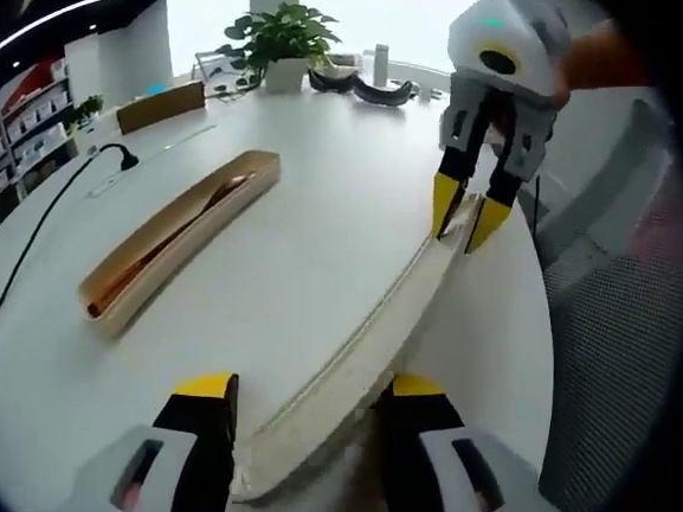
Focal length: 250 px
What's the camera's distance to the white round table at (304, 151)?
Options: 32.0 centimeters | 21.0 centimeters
32.0 centimeters

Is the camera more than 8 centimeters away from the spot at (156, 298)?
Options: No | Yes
Yes

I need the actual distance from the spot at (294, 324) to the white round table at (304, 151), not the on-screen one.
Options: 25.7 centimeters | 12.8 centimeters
25.7 centimeters

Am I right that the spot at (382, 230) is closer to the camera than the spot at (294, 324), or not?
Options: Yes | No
No

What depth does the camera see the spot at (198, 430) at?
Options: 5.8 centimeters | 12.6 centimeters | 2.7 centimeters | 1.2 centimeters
5.8 centimeters

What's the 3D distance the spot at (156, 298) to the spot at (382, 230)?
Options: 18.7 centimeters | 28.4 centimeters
18.7 centimeters

